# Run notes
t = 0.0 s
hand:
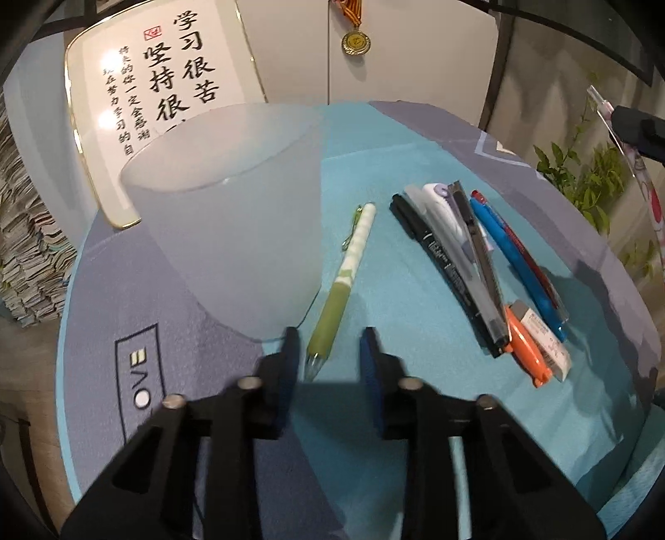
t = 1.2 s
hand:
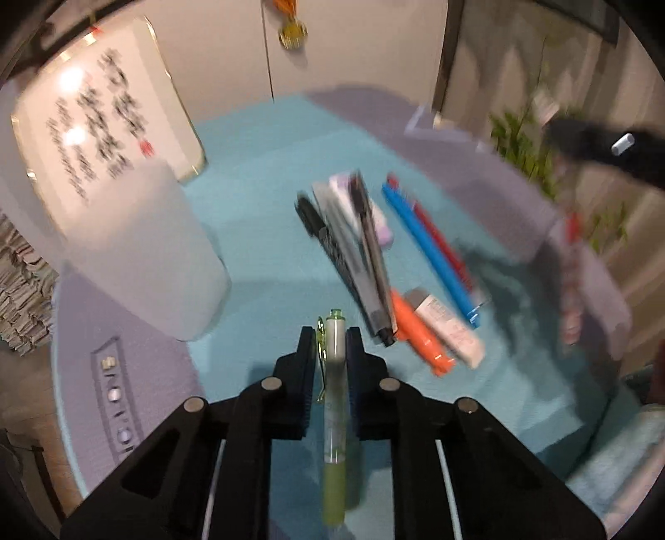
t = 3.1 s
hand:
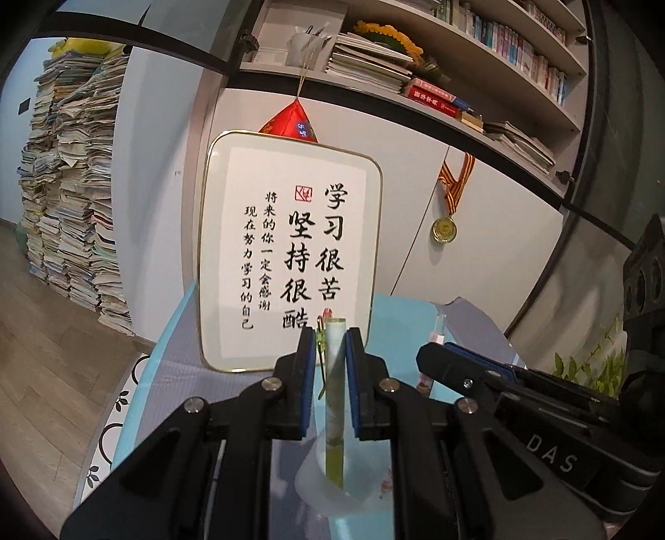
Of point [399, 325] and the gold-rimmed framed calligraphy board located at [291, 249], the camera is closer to the gold-rimmed framed calligraphy board located at [291, 249].
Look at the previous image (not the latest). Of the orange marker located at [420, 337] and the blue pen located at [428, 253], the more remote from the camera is the blue pen.
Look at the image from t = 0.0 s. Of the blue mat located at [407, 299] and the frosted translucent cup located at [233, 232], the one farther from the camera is the blue mat.
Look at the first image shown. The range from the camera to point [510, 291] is 143 millimetres.
